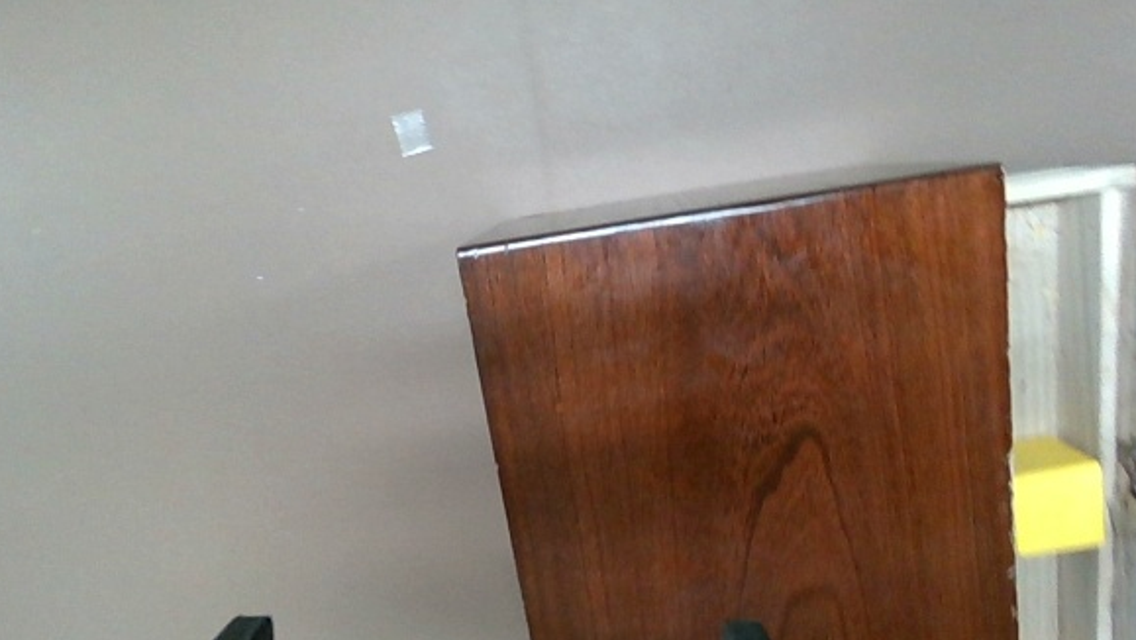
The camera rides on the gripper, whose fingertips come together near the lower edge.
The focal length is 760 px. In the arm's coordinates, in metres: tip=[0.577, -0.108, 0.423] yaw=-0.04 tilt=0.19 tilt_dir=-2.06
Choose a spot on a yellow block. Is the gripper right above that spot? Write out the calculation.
Yellow block: at (1058, 480)
Spot straight below the gripper: (562, 362)
Gap right in the image ~ 0.269 m
Gap up in the image ~ -0.078 m
Image right, in the arm's axes = (cos(yaw), sin(yaw)) = (cos(-0.04), sin(-0.04)) = (0.999, -0.040)
Image up, in the arm's axes = (-sin(yaw), cos(yaw)) = (0.040, 0.999)
Move = gap right * image right + gap up * image up = 0.269 * (0.999, -0.040) + (-0.078) * (0.040, 0.999) = (0.266, -0.089) m
New position = tip + move = (0.577, -0.108) + (0.266, -0.089) = (0.843, -0.197) m
Distance to move = sqrt(0.266**2 + (-0.089)**2) = 0.280 m
Lined up (within 0.02 m)? 0.280 >= 0.02, so no
